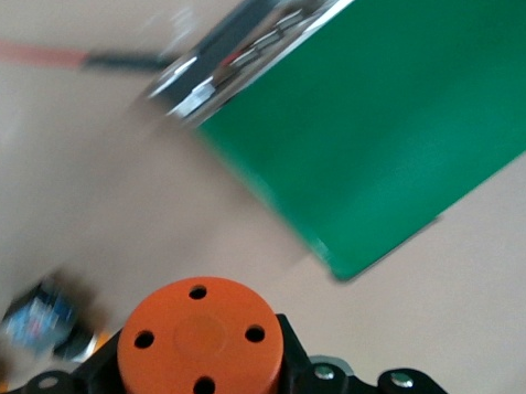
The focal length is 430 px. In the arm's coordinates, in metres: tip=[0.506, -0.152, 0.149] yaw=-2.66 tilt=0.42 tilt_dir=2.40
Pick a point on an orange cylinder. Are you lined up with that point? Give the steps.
Orange cylinder: pixel (199, 349)
Spot straight below the gripper: (185, 160)
Offset right in the picture ≈ -0.004 m
Offset up in the picture ≈ 0.033 m (measured parallel to the ground, though from here the point appears below the landing spot)
Picture right, in the arm's axes = (cos(yaw), sin(yaw)) = (cos(-2.66), sin(-2.66)) = (-0.886, -0.463)
Picture up, in the arm's axes = (-sin(yaw), cos(yaw)) = (0.463, -0.886)
Move = offset right × picture right + offset up × picture up = -0.004 × (-0.886, -0.463) + 0.033 × (0.463, -0.886) = (0.019, -0.027) m
Goal = tip + move = (0.506, -0.152) + (0.019, -0.027) = (0.525, -0.179) m
Length of the move = √(0.019² + (-0.027)²) = 0.033 m
Lined up (within 0.02 m)? 0.033 ≥ 0.02, so no
